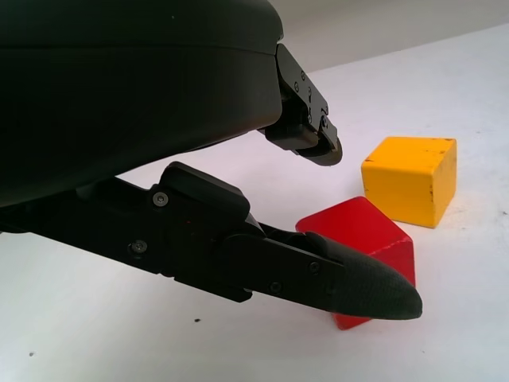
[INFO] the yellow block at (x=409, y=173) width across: 0.064 metres
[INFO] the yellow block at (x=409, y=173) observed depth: 0.187 metres
